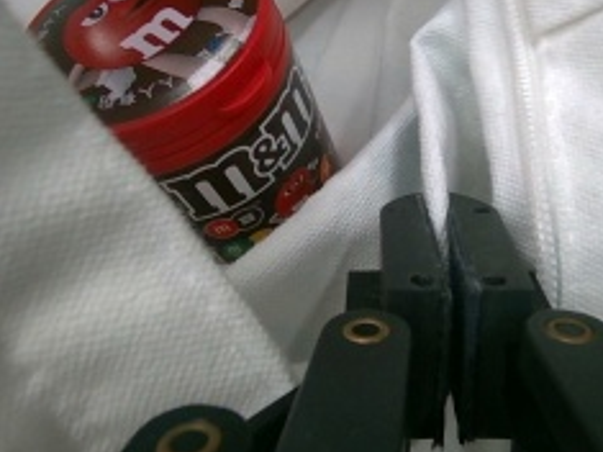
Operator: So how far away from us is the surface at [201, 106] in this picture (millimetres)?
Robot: 122
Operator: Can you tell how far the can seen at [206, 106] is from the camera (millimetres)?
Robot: 123
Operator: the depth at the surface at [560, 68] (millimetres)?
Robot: 103
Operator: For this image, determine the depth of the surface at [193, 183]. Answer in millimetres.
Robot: 139
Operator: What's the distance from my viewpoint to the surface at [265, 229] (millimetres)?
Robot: 165
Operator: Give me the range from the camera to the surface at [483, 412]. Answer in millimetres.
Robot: 79
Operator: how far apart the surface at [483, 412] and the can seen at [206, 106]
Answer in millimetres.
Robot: 83
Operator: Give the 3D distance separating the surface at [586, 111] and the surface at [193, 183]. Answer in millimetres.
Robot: 90
